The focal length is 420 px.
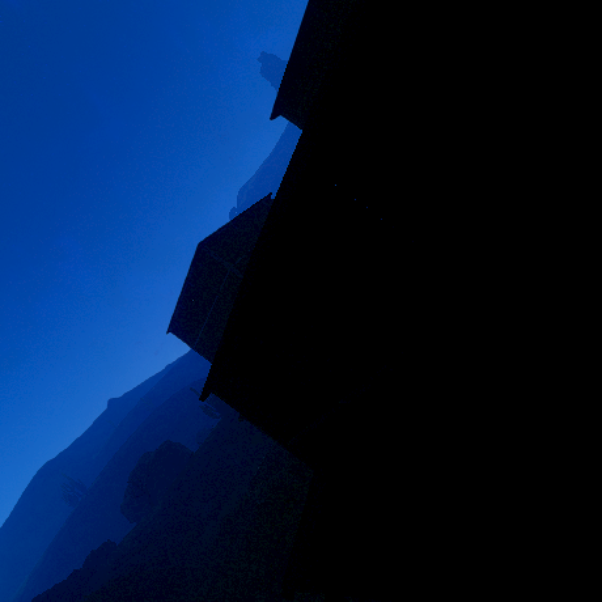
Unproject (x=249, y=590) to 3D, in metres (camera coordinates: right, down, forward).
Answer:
(-2.26, 12.58, 17.24)

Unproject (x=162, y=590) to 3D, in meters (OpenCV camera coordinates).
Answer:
(-8.73, 18.27, 24.71)

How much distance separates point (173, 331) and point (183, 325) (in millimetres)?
1383

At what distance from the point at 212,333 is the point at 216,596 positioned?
14266 mm

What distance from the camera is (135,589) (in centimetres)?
2542

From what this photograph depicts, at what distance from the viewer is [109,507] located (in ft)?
216

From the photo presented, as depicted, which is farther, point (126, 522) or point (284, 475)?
point (126, 522)

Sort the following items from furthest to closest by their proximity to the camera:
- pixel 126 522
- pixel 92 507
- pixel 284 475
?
pixel 92 507, pixel 126 522, pixel 284 475

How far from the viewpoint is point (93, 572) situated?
37.6m

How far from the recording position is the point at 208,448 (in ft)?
142

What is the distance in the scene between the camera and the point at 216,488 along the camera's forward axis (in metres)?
38.3

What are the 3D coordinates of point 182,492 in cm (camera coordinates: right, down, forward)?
(-1193, 1922, 4009)

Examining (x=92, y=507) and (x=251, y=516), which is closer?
(x=251, y=516)

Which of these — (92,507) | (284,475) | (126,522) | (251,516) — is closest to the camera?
(284,475)

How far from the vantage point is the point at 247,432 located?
4302 centimetres

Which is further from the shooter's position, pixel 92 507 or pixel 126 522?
pixel 92 507

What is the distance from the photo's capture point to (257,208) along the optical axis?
1085 inches

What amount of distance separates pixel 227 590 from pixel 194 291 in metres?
15.9

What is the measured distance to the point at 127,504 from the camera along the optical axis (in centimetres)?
5121

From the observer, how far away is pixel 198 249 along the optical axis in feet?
75.5

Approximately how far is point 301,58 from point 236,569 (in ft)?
69.5

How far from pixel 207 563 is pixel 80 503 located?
59.3m

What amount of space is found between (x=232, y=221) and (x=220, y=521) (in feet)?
81.3
